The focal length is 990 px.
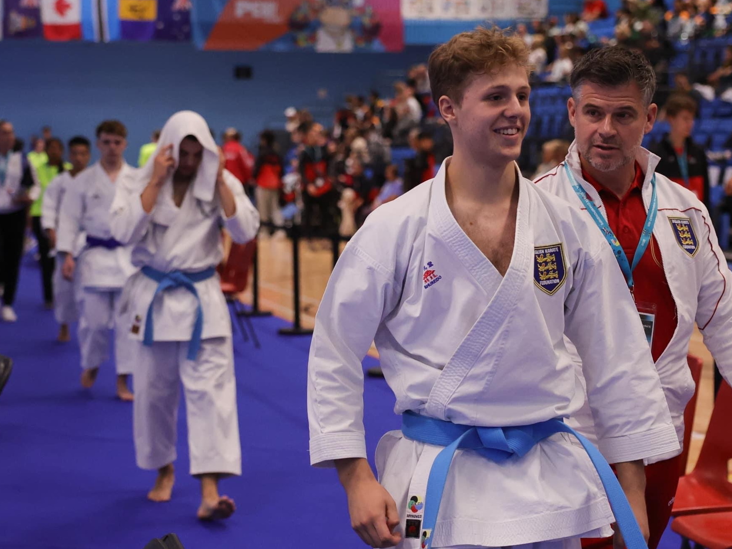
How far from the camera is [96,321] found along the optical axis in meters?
6.61

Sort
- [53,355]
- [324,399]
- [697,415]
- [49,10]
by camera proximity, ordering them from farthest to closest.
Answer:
[49,10], [53,355], [697,415], [324,399]

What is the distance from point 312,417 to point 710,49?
1286cm

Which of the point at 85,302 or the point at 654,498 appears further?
the point at 85,302

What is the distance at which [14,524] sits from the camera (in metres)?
4.25

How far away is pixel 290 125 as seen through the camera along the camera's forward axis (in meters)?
19.6

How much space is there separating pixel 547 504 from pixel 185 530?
255cm

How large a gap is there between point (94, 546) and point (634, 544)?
107 inches

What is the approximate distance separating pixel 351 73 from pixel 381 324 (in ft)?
71.4

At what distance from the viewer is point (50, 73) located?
21742 mm

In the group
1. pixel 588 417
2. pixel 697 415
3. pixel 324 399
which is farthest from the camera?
pixel 697 415

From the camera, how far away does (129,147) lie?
22851 mm

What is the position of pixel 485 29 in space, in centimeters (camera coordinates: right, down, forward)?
(24, -50, 201)

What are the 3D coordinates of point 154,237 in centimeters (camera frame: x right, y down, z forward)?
(-94, -16, 437)

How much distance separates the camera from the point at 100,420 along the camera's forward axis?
5960 mm

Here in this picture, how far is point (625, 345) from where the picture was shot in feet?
6.70

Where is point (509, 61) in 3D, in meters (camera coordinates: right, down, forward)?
(0.28, -0.42, 1.94)

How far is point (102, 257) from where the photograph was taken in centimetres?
665

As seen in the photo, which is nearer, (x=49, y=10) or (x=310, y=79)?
(x=49, y=10)

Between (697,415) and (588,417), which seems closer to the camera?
(588,417)

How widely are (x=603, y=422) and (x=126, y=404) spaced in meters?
4.86

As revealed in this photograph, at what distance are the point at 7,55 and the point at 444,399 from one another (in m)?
21.7

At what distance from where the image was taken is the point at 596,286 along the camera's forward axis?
2052 millimetres
